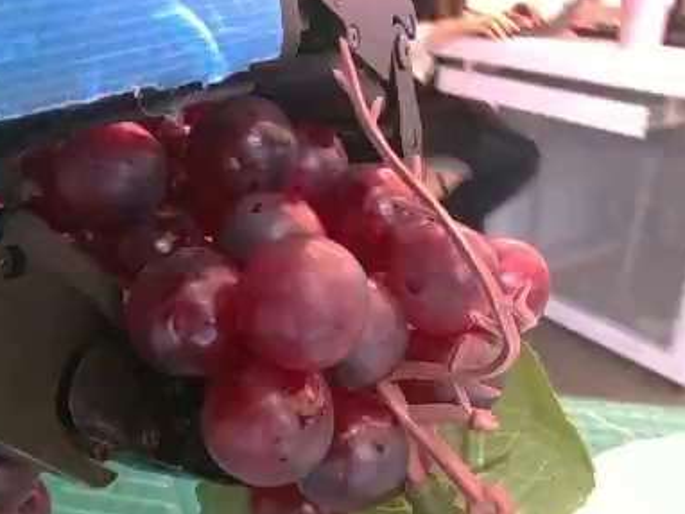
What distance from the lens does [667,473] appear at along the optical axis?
242 mm

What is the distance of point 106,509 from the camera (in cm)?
27.0

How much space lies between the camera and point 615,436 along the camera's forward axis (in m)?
0.347

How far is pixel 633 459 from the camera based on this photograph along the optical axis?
0.788ft
